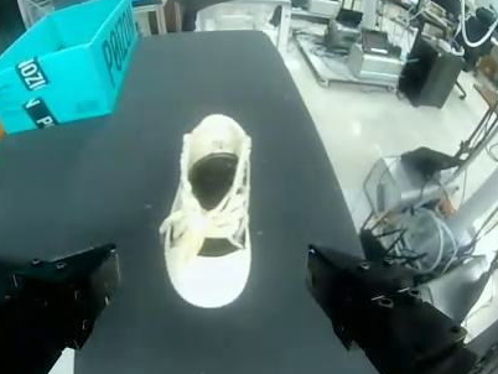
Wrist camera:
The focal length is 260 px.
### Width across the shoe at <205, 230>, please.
~79 mm

